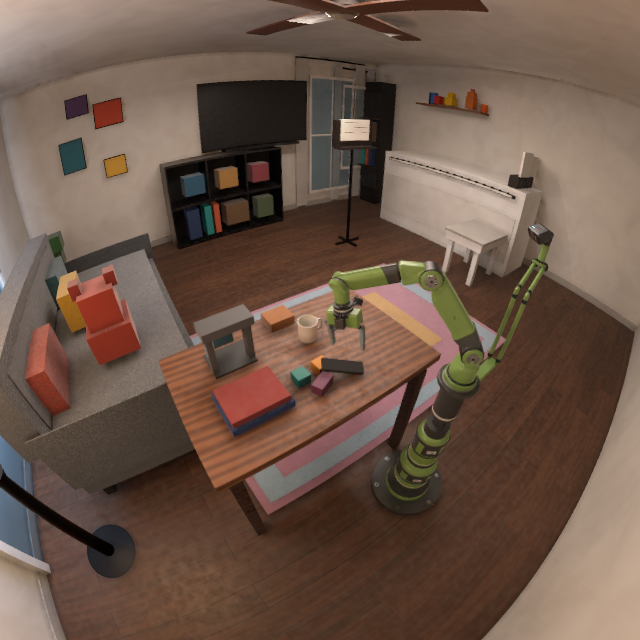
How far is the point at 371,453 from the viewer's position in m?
1.850

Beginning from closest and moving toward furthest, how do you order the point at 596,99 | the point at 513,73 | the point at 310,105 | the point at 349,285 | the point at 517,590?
the point at 349,285 → the point at 517,590 → the point at 596,99 → the point at 513,73 → the point at 310,105

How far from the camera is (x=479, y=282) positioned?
352.0cm

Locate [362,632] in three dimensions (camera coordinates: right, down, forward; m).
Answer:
(0.201, 1.478, 1.003)

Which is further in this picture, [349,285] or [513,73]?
[513,73]

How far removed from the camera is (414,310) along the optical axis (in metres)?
3.008

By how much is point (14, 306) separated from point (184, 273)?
8.181 feet

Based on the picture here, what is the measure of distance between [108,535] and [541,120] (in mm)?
5833

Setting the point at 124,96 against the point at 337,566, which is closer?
the point at 337,566

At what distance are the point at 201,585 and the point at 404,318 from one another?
259.3cm

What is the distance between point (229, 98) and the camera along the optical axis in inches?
142.83

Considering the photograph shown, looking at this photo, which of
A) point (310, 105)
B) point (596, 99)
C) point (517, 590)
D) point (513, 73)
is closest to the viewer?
point (517, 590)

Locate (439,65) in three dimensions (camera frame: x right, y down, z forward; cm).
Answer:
(186.2, -396.6, 367.6)

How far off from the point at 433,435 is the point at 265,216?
450.0cm

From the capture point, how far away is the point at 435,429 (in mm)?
1247

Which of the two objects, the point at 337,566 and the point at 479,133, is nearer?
the point at 337,566

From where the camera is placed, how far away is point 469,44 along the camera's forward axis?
7.280 ft

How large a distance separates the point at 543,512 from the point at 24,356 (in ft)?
9.828

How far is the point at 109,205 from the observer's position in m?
3.529

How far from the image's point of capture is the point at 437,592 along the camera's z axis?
3.741ft

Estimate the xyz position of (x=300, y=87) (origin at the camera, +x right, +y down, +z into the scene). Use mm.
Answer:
(-302, -3604, 4088)

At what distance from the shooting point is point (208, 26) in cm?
197.2

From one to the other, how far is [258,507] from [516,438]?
1757mm
